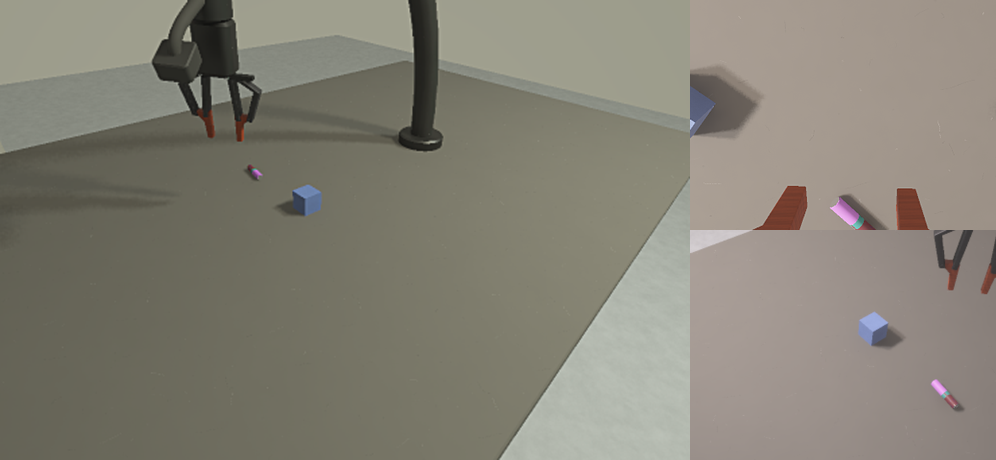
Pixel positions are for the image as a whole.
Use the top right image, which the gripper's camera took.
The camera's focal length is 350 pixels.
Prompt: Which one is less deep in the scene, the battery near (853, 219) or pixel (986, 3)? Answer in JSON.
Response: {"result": "pixel (986, 3)"}

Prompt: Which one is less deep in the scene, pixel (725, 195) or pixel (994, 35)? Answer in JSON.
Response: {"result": "pixel (994, 35)"}

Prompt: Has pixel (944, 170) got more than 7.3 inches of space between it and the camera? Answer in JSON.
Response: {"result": true}

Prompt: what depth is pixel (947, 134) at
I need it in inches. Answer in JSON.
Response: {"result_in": 9.2}

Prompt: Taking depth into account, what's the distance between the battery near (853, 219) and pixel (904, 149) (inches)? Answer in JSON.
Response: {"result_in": 2.6}

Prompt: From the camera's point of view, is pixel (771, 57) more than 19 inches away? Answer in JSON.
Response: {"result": false}

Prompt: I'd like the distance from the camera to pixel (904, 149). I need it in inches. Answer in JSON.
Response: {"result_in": 9.5}

